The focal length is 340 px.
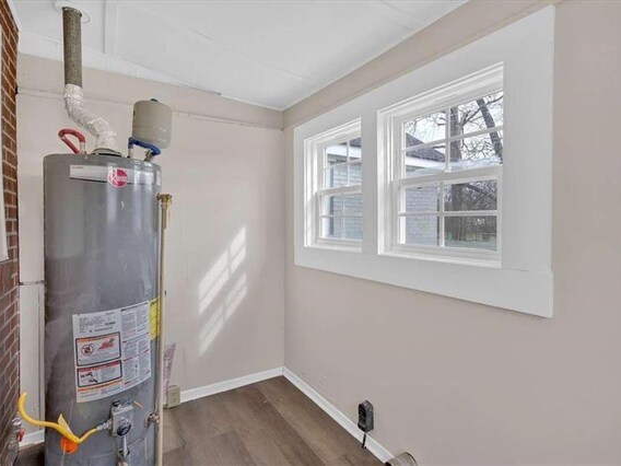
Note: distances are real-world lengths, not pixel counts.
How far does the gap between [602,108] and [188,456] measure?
2.51 m

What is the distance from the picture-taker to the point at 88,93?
2143mm

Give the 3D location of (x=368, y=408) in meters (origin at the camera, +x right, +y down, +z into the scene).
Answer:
(0.35, 1.04, 2.01)

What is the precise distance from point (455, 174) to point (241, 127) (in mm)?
1747

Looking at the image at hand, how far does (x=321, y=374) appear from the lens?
247 cm

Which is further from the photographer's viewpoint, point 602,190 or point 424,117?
point 424,117

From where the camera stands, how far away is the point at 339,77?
2.25m

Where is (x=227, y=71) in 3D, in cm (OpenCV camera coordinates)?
(-56, -109, 226)

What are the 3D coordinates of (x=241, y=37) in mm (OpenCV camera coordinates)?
(-390, -1092, 1869)

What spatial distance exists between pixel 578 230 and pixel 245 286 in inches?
87.3

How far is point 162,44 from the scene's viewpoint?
1.97 m

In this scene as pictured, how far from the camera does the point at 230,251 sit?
2.69 metres

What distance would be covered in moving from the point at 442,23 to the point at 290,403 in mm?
2546

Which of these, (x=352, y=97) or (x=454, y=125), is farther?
(x=352, y=97)

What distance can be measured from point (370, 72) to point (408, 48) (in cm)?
29

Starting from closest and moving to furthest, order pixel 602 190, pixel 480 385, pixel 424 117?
1. pixel 602 190
2. pixel 480 385
3. pixel 424 117

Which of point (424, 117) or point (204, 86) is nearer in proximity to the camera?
point (424, 117)

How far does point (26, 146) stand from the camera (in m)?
1.96

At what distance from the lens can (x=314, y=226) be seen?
2697 millimetres

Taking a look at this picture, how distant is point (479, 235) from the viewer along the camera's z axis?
1.57 m

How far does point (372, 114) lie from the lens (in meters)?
2.00

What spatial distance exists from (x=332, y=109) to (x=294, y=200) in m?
0.80

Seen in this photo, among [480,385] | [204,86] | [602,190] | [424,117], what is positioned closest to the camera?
[602,190]
